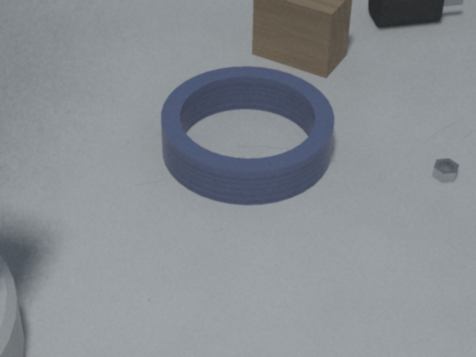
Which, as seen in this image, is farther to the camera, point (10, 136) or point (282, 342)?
point (10, 136)

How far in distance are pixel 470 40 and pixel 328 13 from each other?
4.72 inches

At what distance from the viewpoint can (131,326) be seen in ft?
1.602

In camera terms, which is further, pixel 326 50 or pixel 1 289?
pixel 326 50

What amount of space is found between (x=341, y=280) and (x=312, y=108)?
0.116 meters

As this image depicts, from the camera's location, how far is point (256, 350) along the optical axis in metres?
0.478

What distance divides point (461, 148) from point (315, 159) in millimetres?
96

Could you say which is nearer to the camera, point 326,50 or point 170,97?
point 170,97

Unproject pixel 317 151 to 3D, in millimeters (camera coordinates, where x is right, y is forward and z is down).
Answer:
(43, 553, -15)

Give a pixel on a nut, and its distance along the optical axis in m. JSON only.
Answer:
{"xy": [445, 170], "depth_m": 0.579}

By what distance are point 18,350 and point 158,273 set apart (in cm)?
8.6

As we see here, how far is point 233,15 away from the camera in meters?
0.702

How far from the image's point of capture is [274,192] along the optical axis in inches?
21.71

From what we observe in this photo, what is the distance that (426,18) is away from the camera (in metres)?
0.689

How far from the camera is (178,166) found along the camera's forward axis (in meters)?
0.560

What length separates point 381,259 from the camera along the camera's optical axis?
0.525 m

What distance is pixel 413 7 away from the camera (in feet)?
2.233

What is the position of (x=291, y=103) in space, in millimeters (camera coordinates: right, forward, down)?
(32, 604, -44)
